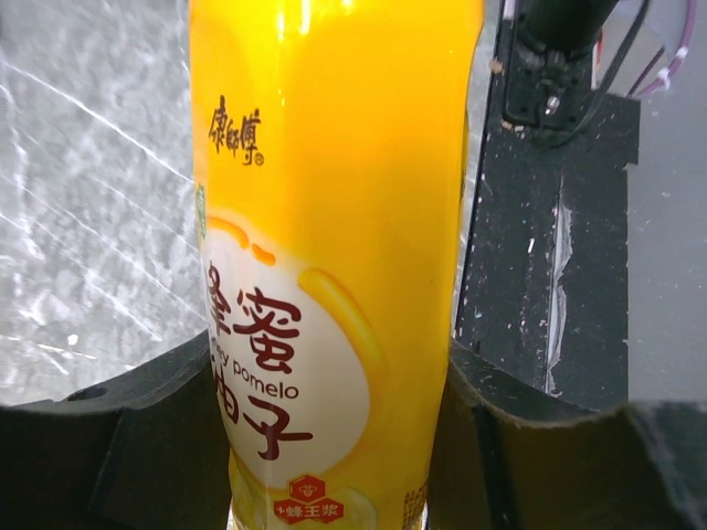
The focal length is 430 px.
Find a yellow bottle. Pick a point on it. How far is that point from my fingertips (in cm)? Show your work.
Where the fingertips would meet: pixel (334, 319), depth ≈ 14.9 cm
Yellow bottle: pixel (329, 102), depth ≈ 5.6 cm
Ahead = object depth - fingertip depth = 5.6 - 14.9 = -9.3 cm
Right of the fingertips ≈ 0.3 cm
Down from the fingertips ≈ -3.9 cm
Total distance = sqrt(ahead^2 + right^2 + down^2) = sqrt((-9.3)^2 + 0.3^2 + (-3.9)^2) = 10.1 cm
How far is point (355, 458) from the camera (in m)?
0.081
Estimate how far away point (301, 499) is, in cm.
8.6
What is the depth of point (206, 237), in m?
0.074
